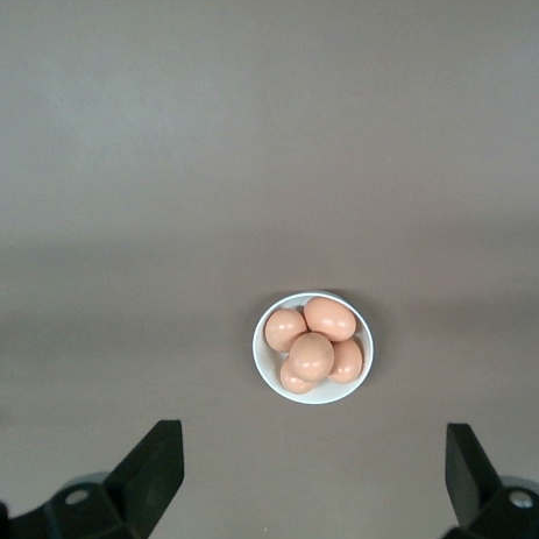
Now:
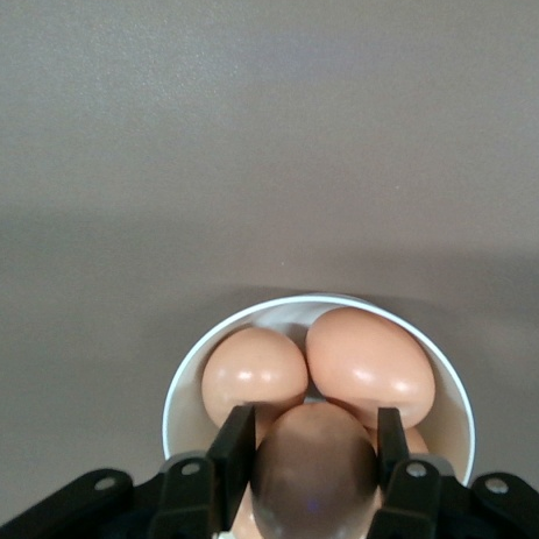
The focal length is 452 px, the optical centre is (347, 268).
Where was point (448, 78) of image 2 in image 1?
[346, 198]
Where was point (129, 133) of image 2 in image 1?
[219, 237]
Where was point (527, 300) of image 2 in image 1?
[397, 283]
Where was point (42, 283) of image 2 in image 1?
[189, 304]
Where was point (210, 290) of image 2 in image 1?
[261, 297]
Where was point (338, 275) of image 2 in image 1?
[314, 283]
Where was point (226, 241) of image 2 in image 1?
[265, 276]
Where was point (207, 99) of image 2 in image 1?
[250, 220]
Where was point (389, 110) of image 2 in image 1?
[324, 214]
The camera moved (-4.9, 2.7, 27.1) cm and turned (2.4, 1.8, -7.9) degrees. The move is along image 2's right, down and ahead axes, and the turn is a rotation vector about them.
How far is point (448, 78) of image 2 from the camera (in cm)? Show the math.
In image 1: (346, 198)
Lens distortion: small
With the camera's turn undone = (346, 198) rotated by (-2.4, -1.8, 7.9) degrees = (340, 217)
Disparity in y = 217 − 78 = 139 px
Pixels from centre = 217 − 268 = -51 px
Depth = (focal length × move down − pixels from centre × move ahead) ÷ disparity = (452 × 2.7 − (-51) × 27.1) ÷ 139 = (1220.4 − (-1382.1)) ÷ 139 = 2602.5 ÷ 139 = 18.7 cm
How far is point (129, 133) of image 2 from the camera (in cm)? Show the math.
In image 1: (219, 237)
Lens distortion: small
With the camera's turn undone = (219, 237) rotated by (-2.4, -1.8, 7.9) degrees = (208, 237)
Disparity in y = 237 − 133 = 104 px
Pixels from centre = 237 − 268 = -31 px
Depth = (focal length × move down − pixels from centre × move ahead) ÷ disparity = (452 × 2.7 − (-31) × 27.1) ÷ 104 = (1220.4 − (-840.1)) ÷ 104 = 2060.5 ÷ 104 = 19.8 cm
